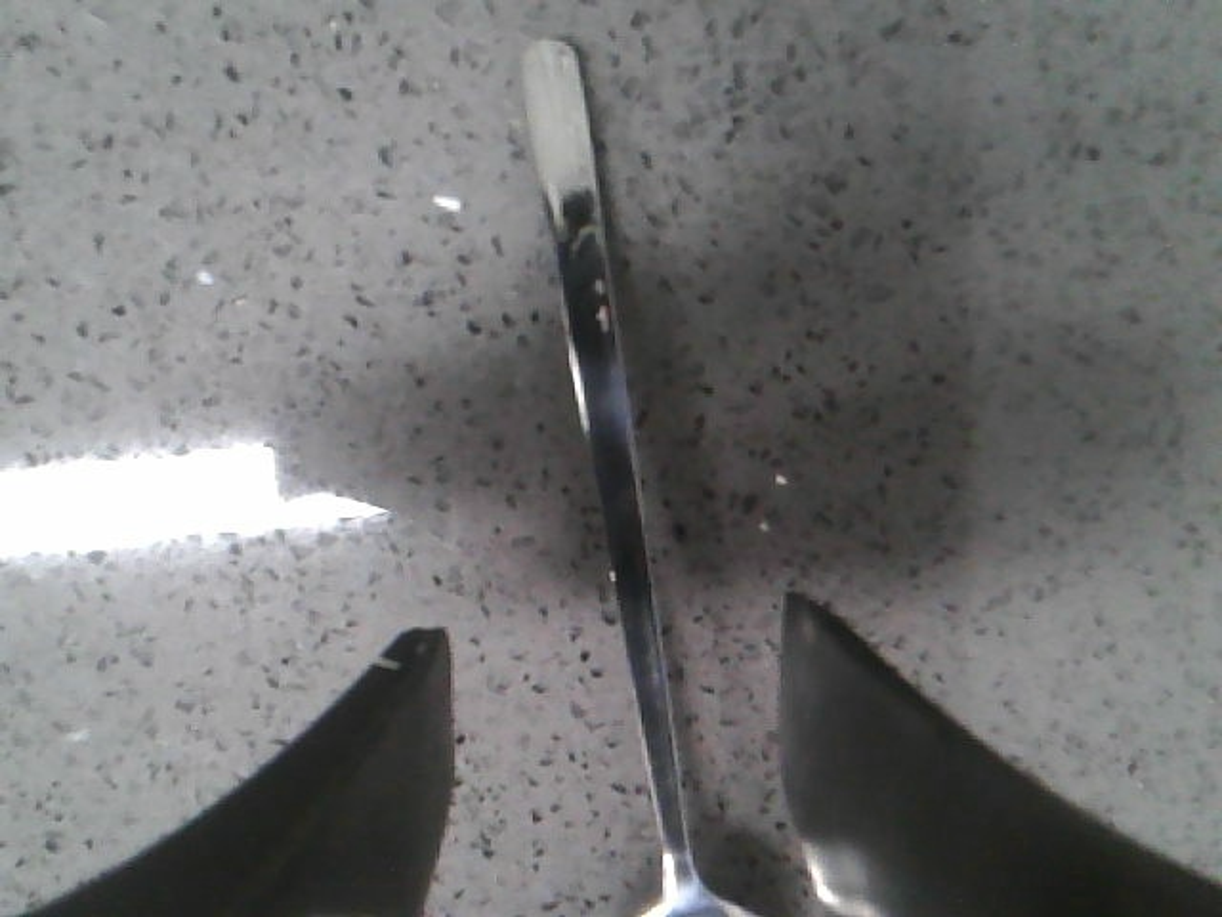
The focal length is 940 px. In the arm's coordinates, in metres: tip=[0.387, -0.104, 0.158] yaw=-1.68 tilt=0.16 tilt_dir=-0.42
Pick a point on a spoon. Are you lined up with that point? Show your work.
Spoon: pixel (558, 119)
Going straight down, the gripper lands at: (613, 573)
Error right in the picture ≈ -0.007 m
Error up in the picture ≈ 0.074 m
Picture right, in the arm's axes = (cos(yaw), sin(yaw)) = (cos(-1.68), sin(-1.68)) = (-0.109, -0.994)
Picture up, in the arm's axes = (-sin(yaw), cos(yaw)) = (0.994, -0.109)
Move = error right · picture right + error up · picture up = -0.007 · (-0.109, -0.994) + 0.074 · (0.994, -0.109) = (0.074, -0.001) m
Goal = tip + move = (0.387, -0.104) + (0.074, -0.001) = (0.461, -0.105) m
Length of the move = √(0.074² + (-0.001)²) = 0.074 m
Lined up (within 0.02 m)? 0.074 ≥ 0.02, so no
